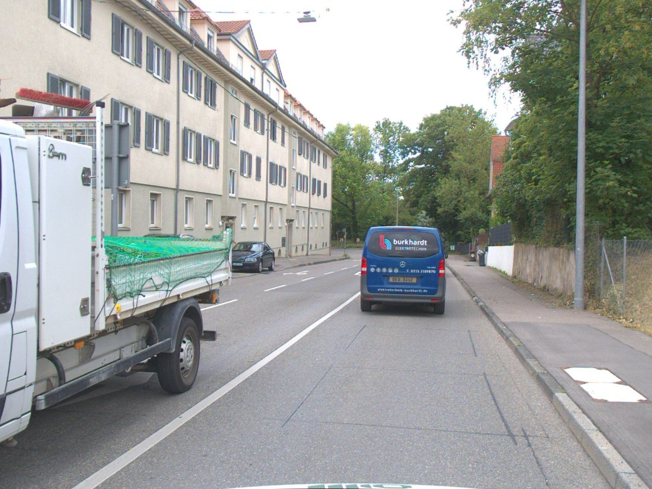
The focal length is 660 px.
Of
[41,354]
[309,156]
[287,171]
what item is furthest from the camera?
[309,156]

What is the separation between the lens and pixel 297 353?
8963mm

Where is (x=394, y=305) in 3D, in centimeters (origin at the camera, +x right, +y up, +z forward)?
(142, -121, 1371)

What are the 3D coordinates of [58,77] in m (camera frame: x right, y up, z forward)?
(-7.94, 4.72, 19.51)

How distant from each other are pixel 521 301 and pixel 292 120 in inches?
1366

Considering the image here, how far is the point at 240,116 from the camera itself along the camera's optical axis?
38.4 meters

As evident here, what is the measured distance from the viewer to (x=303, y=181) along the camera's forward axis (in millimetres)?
57694

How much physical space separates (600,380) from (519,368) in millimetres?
1436

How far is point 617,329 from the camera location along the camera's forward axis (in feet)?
36.6

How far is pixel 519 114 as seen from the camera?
26759mm

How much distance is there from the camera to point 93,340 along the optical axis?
5354 millimetres

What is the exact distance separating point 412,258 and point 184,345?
7681mm

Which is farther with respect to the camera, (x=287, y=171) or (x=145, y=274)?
(x=287, y=171)

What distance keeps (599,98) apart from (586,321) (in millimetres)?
7972

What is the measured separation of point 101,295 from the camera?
4770 mm

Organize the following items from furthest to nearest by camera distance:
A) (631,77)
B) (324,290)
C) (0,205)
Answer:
1. (324,290)
2. (631,77)
3. (0,205)

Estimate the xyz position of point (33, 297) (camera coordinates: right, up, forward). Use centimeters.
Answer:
(-176, -30, 395)

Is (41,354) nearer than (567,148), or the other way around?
(41,354)

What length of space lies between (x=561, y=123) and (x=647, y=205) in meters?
2.91

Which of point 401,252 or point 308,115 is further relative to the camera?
point 308,115

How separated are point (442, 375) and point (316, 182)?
55.3 m

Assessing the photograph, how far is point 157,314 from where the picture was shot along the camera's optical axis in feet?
20.8

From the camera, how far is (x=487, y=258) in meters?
44.7
